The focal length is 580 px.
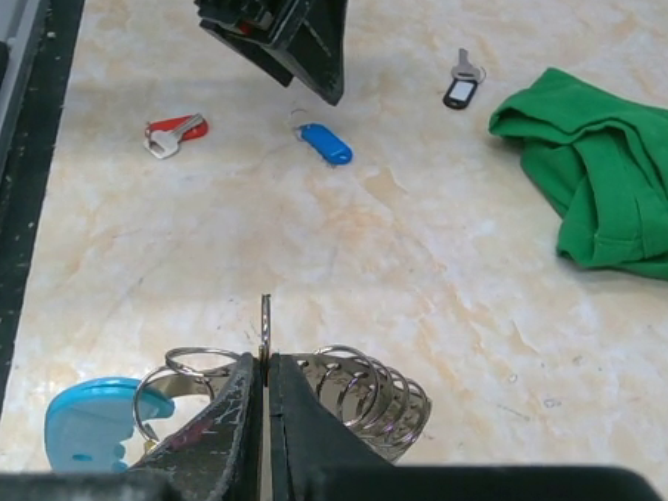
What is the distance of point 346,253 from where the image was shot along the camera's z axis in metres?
0.393

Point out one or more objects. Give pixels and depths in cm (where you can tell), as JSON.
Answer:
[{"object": "keyring", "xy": [368, 393]}, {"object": "light blue tag", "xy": [87, 424], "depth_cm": 17.5}, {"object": "black-headed key", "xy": [461, 80], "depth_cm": 53.2}]

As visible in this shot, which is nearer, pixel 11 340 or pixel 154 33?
pixel 11 340

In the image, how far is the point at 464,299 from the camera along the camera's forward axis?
15.05 inches

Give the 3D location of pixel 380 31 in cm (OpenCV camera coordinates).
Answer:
(4.3, -20.9, 57.3)

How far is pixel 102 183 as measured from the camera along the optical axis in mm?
404

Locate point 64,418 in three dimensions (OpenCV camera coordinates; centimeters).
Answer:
(-8.4, 5.3, 17.2)

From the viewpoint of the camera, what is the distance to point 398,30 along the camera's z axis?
0.578m

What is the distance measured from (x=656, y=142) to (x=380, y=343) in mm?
236

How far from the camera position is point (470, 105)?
1.690ft

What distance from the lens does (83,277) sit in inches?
13.87

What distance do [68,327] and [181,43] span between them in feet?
0.989

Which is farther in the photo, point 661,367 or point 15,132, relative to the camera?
point 15,132

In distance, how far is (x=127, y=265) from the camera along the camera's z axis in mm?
363

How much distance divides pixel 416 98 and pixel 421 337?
0.783 feet

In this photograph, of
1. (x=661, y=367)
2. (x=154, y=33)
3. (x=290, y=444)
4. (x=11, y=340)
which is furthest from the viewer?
(x=154, y=33)

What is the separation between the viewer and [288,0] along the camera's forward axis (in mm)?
343

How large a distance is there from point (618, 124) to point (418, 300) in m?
0.181
